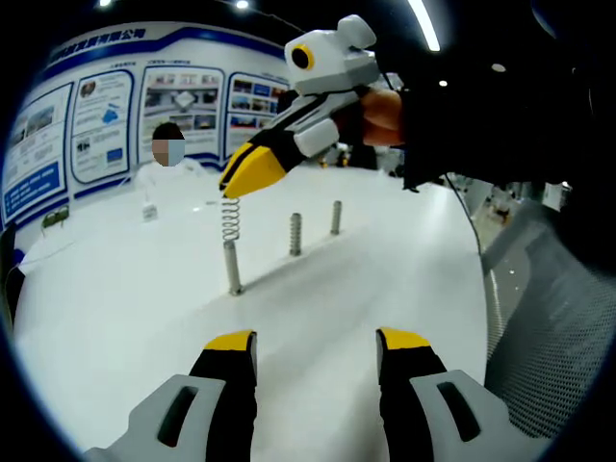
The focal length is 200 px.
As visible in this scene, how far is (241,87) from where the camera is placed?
5.941ft

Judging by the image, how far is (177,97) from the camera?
1.342m

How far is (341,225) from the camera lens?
0.396m

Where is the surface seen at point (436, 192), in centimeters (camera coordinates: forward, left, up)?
(101.2, -72.5, 25.9)

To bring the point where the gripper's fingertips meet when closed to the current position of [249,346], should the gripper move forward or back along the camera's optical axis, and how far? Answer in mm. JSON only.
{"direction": "back", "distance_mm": 29}

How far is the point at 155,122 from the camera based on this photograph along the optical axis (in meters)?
1.293

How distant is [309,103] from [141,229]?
0.396 meters

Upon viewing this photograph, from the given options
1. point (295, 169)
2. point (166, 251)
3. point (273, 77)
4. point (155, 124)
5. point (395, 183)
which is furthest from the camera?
point (273, 77)

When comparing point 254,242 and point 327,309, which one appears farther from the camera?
point 254,242

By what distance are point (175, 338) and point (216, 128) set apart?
234.9 cm

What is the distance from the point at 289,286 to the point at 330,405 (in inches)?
5.38

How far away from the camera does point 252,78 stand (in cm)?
185.1

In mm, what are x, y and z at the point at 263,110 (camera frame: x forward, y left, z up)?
(2182, 623, 1604)

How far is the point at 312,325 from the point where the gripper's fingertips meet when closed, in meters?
0.059

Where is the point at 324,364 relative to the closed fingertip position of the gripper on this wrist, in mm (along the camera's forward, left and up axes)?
(19, -6, -40)

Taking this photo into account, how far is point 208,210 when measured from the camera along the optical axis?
0.432 m

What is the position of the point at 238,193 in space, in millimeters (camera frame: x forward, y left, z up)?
(144, 56, 32)

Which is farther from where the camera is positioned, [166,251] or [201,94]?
[201,94]

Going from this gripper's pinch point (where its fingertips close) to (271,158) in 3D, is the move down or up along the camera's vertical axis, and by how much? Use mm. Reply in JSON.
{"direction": "up", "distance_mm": 114}

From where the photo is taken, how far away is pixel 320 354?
142 mm

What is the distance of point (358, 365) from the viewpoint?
5.23 inches

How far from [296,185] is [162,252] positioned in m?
0.568

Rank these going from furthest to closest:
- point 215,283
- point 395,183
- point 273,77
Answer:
1. point 273,77
2. point 395,183
3. point 215,283

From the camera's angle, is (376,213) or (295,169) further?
(295,169)

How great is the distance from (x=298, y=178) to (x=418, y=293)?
2.540 ft

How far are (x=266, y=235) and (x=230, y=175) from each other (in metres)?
0.182

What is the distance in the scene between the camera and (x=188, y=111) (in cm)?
150.9
